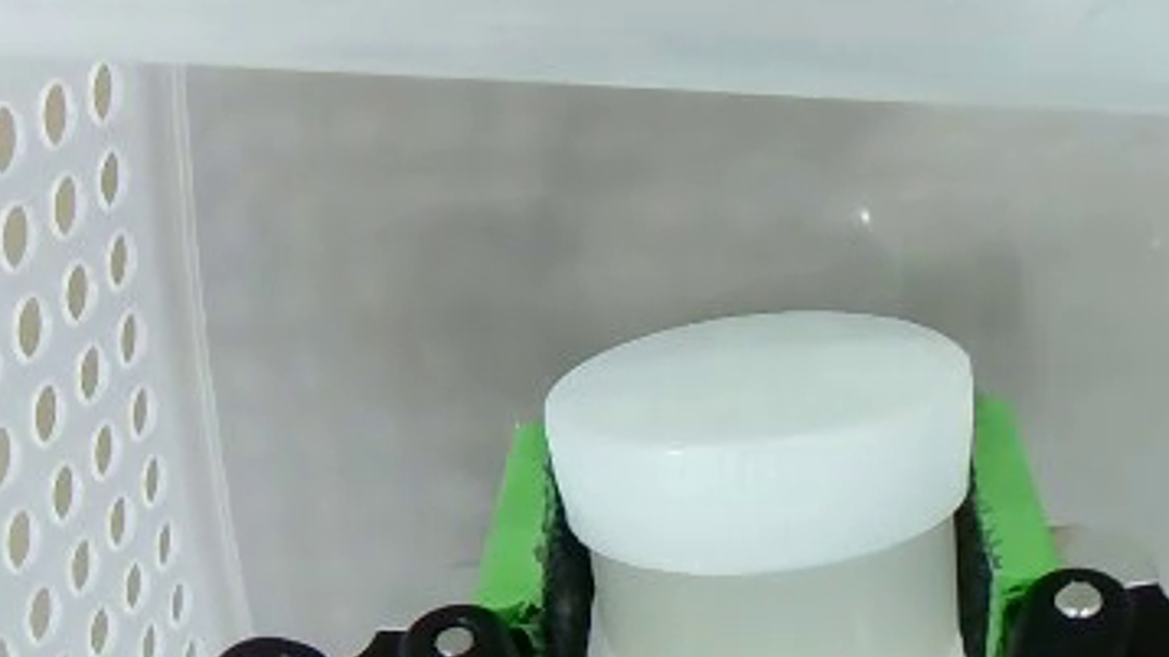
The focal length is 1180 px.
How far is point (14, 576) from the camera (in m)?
0.12
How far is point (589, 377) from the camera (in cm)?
13.7
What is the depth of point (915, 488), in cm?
12.6
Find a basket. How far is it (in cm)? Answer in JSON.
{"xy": [174, 289], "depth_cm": 16.4}
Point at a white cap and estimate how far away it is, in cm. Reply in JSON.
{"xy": [755, 442], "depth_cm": 12.2}
